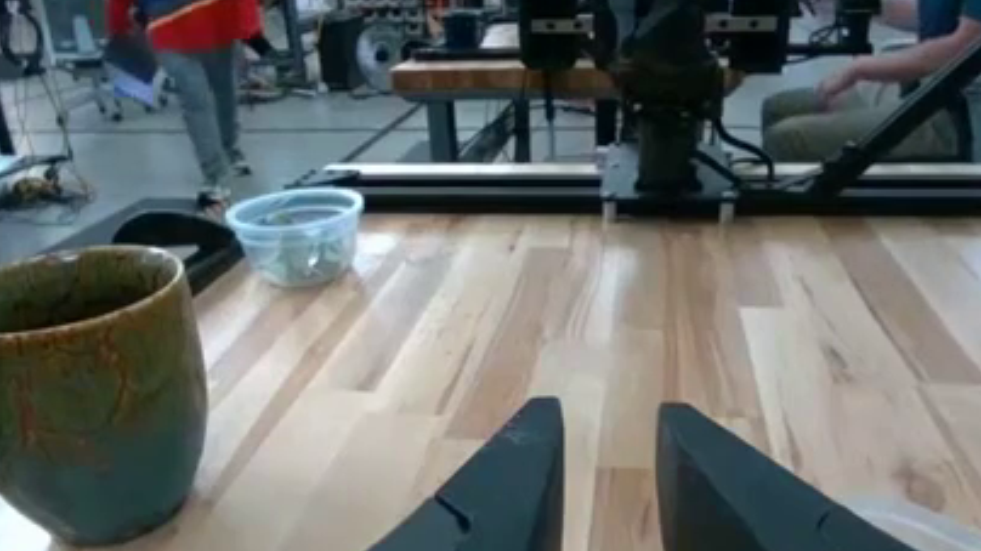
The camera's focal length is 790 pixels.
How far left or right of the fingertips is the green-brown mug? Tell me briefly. About 19.0 centimetres left, I think.
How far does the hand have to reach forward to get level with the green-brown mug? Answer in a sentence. I'd say 17.0 centimetres.
